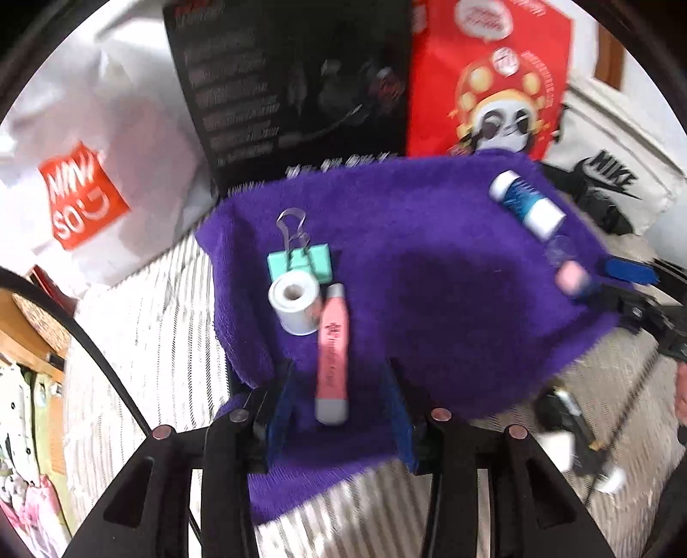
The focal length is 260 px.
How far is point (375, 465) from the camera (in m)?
0.126
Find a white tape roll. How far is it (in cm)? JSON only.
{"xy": [294, 293], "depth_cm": 15.7}
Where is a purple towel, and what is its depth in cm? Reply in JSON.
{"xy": [451, 289], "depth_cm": 17.9}
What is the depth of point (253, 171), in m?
0.232
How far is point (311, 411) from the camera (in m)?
0.141
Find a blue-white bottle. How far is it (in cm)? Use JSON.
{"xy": [514, 192], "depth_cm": 20.0}
